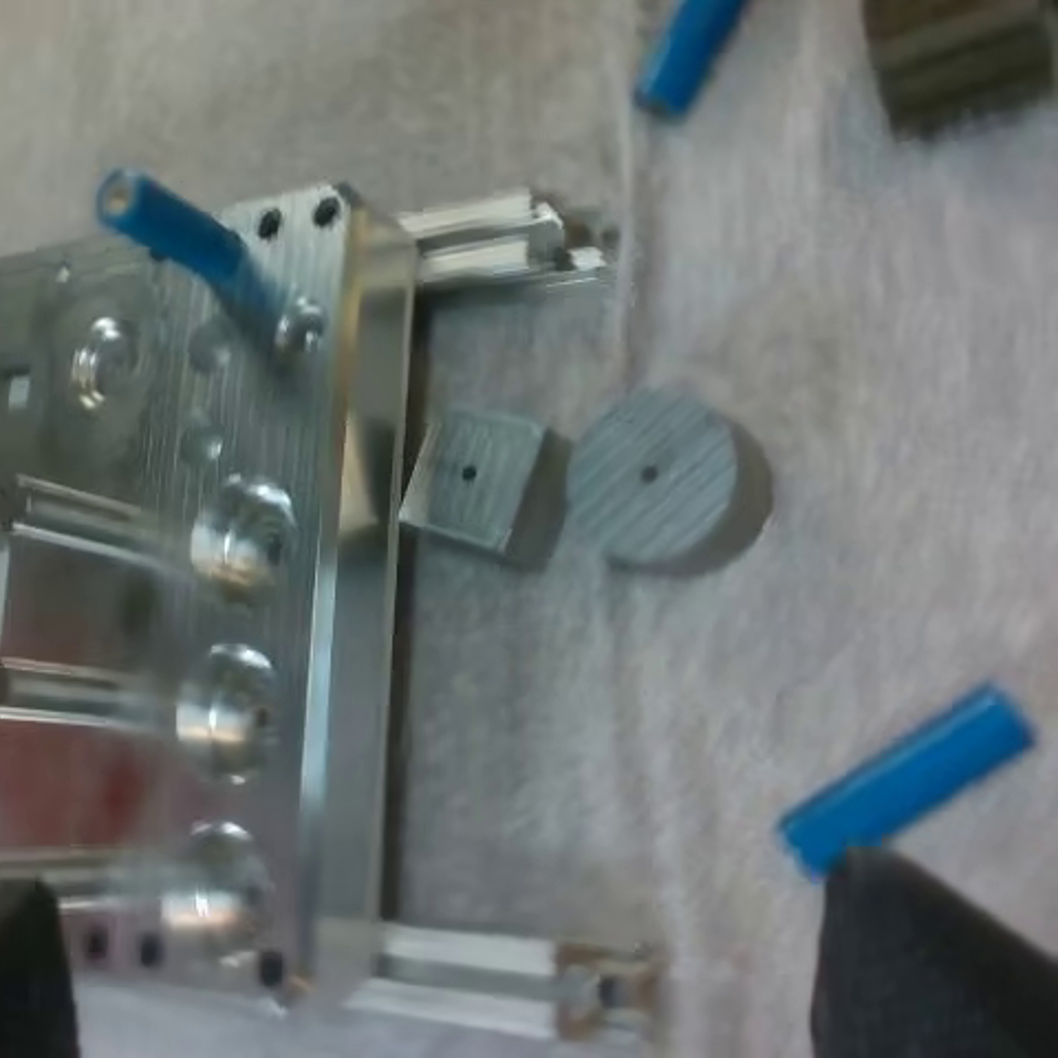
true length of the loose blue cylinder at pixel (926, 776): 6.4cm
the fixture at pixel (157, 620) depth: 41.8cm
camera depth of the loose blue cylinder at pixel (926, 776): 32.7cm
